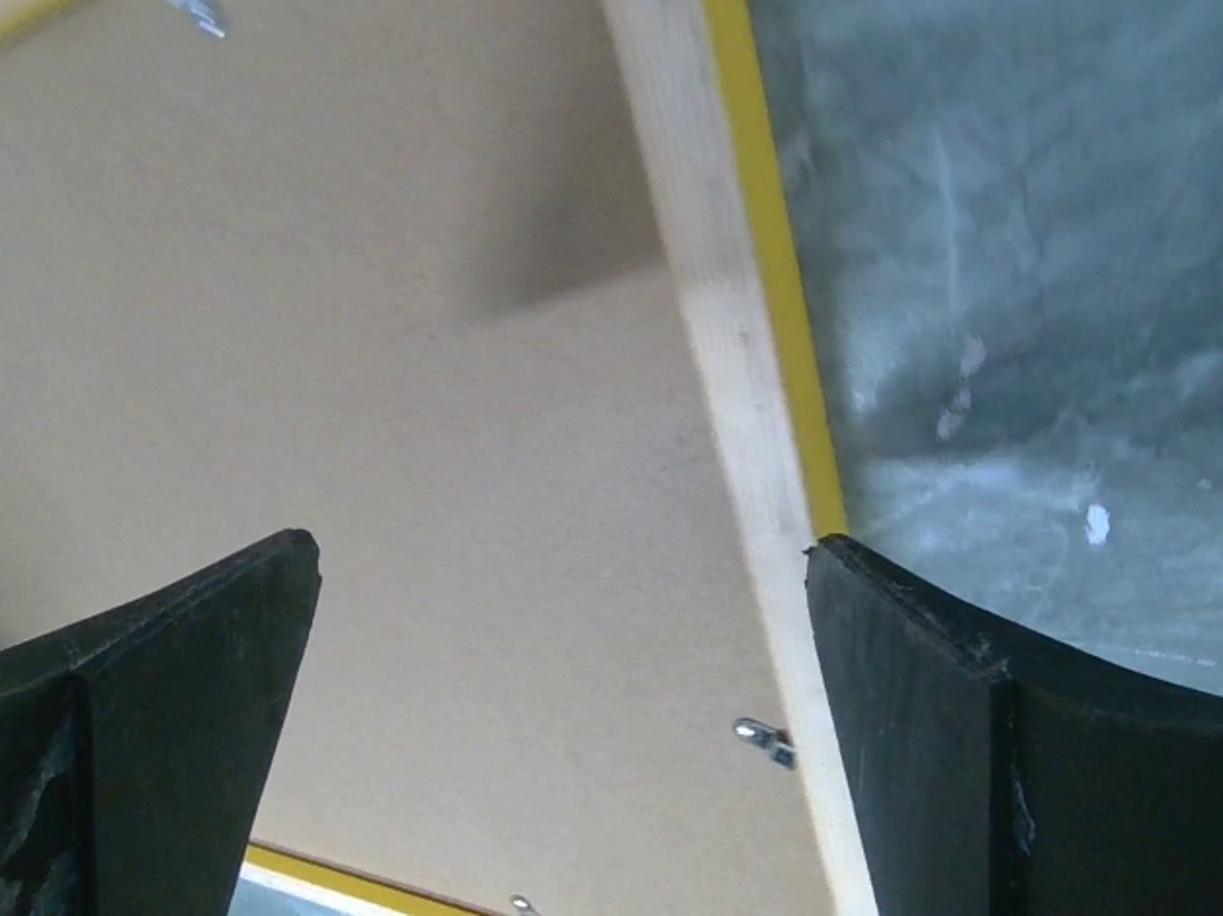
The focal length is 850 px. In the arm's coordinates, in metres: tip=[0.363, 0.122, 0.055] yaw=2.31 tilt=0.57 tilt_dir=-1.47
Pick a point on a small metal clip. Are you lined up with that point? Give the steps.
Small metal clip: pixel (753, 731)
Going straight down, the gripper lands at: (658, 440)
Gap right in the picture ≈ 0.028 m
Gap up in the picture ≈ -0.077 m
Picture right, in the arm's axes = (cos(yaw), sin(yaw)) = (cos(2.31), sin(2.31)) = (-0.674, 0.739)
Picture up, in the arm's axes = (-sin(yaw), cos(yaw)) = (-0.739, -0.674)
Move = gap right × picture right + gap up × picture up = 0.028 × (-0.674, 0.739) + (-0.077) × (-0.739, -0.674) = (0.038, 0.073) m
Goal = tip + move = (0.363, 0.122) + (0.038, 0.073) = (0.401, 0.195) m
Length of the move = √(0.038² + 0.073²) = 0.082 m
Lined up (within 0.02 m)? 0.082 ≥ 0.02, so no
